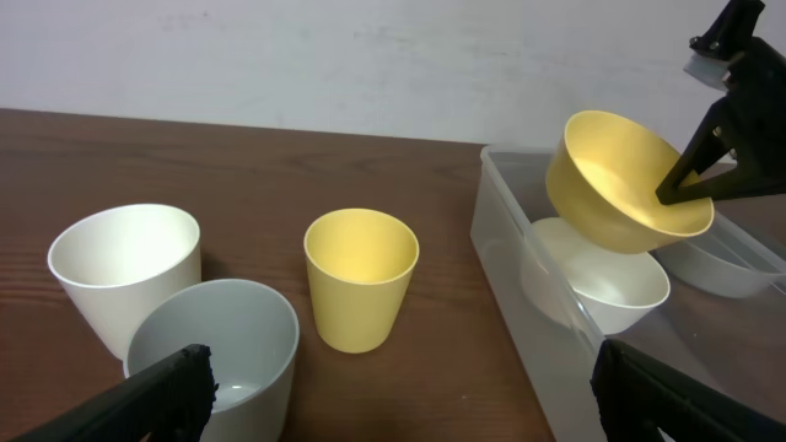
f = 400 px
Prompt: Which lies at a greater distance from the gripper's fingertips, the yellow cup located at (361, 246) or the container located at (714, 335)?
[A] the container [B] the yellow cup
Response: A

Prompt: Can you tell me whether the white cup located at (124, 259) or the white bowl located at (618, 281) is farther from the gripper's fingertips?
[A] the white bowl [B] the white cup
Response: A

